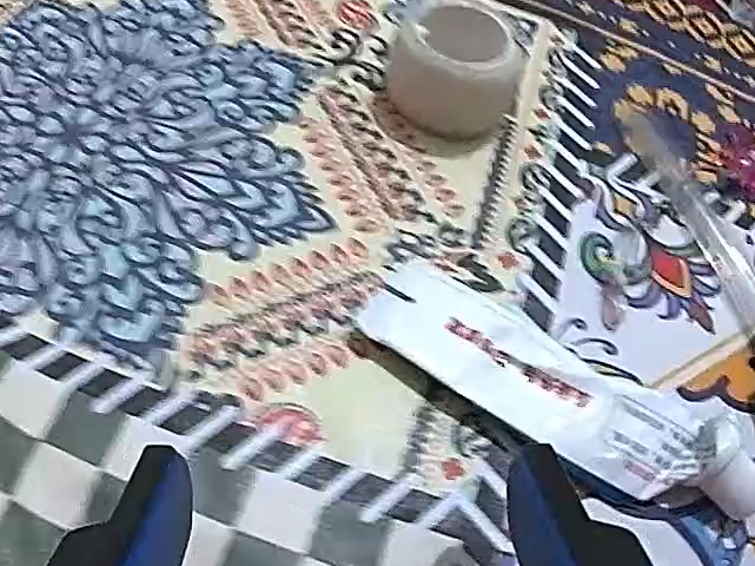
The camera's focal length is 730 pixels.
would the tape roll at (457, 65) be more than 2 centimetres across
Yes
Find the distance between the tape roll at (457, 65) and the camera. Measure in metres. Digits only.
0.180
